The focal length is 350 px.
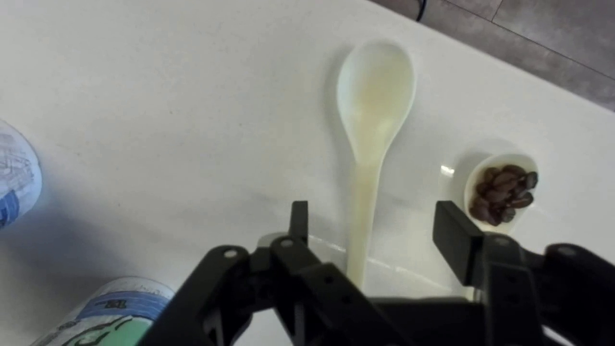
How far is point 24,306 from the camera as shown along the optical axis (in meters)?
0.22

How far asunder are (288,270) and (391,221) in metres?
0.10

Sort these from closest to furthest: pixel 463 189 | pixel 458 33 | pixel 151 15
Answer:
pixel 151 15 < pixel 463 189 < pixel 458 33

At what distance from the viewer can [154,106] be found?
175mm

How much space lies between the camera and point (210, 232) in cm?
19.8

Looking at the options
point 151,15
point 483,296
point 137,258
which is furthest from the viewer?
point 137,258

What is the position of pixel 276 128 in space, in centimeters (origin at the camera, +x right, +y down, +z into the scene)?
(-1.7, -2.4, 17.7)

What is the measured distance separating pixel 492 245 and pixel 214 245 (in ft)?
0.47

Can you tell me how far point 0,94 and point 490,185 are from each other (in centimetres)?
24.7

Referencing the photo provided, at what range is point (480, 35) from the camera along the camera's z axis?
94.9cm

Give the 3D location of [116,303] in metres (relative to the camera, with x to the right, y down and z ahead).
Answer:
(-0.101, 0.067, 0.185)

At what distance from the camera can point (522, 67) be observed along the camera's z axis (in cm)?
96.9

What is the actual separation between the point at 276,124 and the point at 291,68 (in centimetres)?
2.8

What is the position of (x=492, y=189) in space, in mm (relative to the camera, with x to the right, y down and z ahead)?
(90, 7, 173)

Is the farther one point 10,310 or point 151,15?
point 10,310

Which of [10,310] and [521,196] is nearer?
[521,196]

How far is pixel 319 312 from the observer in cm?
8.7

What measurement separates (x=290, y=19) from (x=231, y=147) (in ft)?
0.22

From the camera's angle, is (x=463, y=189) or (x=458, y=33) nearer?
(x=463, y=189)

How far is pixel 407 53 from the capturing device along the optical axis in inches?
6.35

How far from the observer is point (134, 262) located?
20.7 cm

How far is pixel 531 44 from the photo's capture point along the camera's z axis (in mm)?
949

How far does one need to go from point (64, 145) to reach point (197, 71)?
0.08 meters
